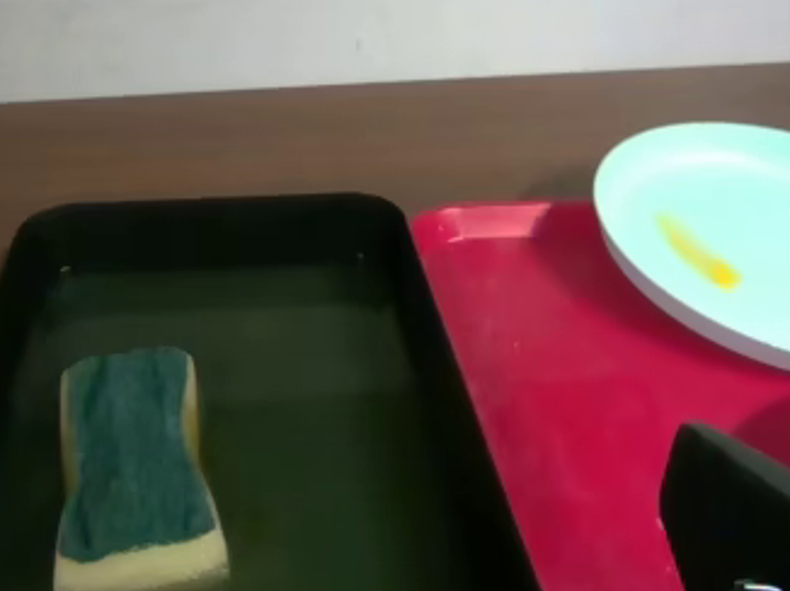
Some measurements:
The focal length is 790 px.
Query: How much should the hand move up or down, in its own frame, to line up with the sponge at 141,538?
Result: Around 5.1 inches down, I think.
Query: In the direction the gripper is pointing, how far off is the white plate at 781,241?
Result: 11.2 inches ahead.
Query: i need the depth for the red tray at 587,371
Result: The red tray at 587,371 sits about 13.6 inches away.
Query: How far is it, along the gripper's heading, from the fingertips to the sponge at 141,538?
Result: Around 3.9 inches forward.
Query: What direction, left or right, puts the gripper in line with the red tray at 587,371?
Result: Right, I think.
